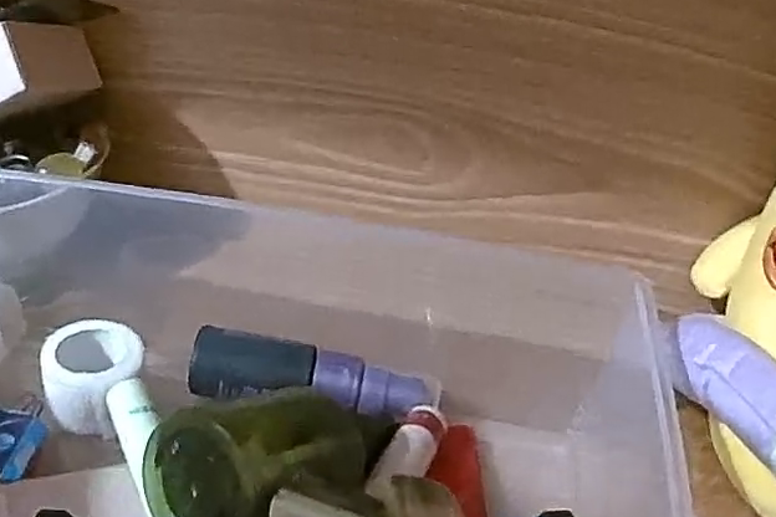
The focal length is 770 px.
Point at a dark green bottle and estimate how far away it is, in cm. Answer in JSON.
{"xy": [220, 460], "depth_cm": 19.0}
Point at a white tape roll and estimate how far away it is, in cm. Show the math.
Pixel: (96, 353)
Edge pixels: (61, 427), (109, 320)
Span in the image = sqrt((109 - 61)^2 + (427 - 320)^2) = 117 px
Actual span: about 4.4 cm
Distance from the camera = focal length * actual span / span in the image = 770 * 4.4 / 117 = 29.0 cm
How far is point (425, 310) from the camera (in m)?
0.27
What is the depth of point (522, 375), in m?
0.27
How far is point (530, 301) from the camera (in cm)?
25.6
